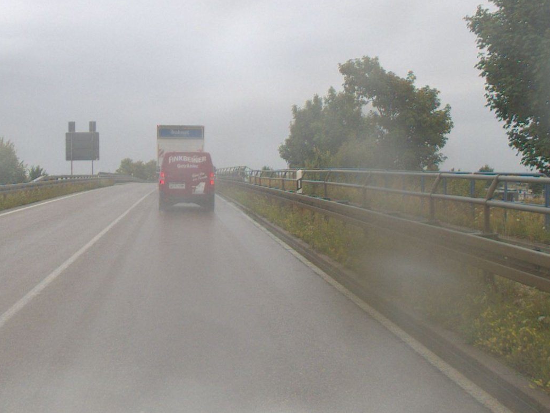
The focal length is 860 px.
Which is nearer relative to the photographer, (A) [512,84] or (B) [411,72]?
(A) [512,84]

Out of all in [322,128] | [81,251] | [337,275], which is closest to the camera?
[337,275]

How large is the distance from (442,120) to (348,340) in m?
30.6

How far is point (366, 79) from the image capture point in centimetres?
3759

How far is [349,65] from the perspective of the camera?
38.7m

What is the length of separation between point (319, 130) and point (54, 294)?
4261cm

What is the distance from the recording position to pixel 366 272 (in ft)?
37.8

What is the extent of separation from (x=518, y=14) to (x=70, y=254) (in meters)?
12.2

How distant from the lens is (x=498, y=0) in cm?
2098

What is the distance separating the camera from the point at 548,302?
7.58 metres

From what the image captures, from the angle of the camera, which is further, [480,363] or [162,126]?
[162,126]

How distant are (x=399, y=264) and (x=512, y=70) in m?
10.3

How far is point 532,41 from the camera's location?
63.9 feet

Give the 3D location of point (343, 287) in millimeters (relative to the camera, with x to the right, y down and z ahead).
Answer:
(847, 960, 10812)

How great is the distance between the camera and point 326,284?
36.2 feet

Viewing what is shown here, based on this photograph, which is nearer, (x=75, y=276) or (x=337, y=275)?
(x=75, y=276)

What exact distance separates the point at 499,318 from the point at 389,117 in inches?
1216

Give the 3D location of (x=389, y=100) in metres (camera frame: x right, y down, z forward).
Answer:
(4.97, -4.45, 37.96)

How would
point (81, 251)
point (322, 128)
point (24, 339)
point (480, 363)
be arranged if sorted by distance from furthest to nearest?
point (322, 128) → point (81, 251) → point (24, 339) → point (480, 363)

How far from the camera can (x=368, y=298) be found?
11.1 metres

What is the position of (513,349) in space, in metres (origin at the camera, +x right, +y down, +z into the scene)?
(1.83, 1.04, 6.87)

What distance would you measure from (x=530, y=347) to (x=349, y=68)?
32975mm

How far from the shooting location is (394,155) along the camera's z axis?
3875 cm
